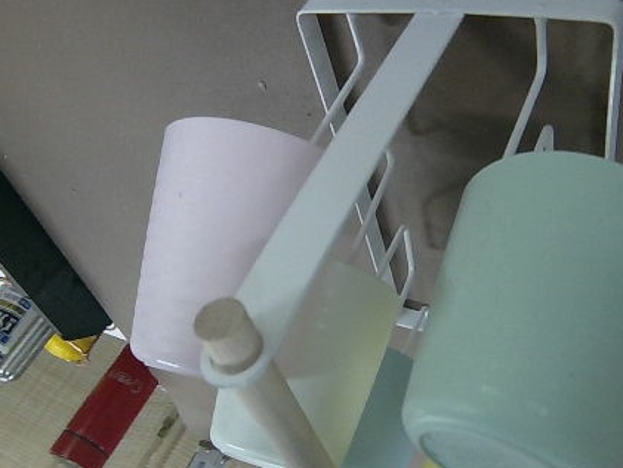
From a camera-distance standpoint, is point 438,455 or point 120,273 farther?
point 120,273

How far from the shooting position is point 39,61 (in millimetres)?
433

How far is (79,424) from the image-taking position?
2.652 ft

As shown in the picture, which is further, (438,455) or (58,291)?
(58,291)

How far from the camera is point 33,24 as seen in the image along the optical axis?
408 mm

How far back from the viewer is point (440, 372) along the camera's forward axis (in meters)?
0.177

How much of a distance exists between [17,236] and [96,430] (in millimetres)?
303

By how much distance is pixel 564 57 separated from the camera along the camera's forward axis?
0.869 feet

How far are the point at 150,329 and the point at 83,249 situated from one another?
1.372 ft

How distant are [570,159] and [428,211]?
0.580ft

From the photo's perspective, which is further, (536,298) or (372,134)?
(372,134)

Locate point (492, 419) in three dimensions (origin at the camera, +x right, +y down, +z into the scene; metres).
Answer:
(0.044, 0.045, 0.163)

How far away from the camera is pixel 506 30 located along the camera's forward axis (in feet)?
0.881

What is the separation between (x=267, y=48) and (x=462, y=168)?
11.1 cm

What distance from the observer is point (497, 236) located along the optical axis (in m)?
0.190

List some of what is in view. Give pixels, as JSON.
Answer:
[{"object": "white wire rack", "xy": [354, 145]}]

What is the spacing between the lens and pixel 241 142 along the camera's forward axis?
22.6 cm

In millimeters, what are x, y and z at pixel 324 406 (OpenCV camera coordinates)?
(5, 68, 269)
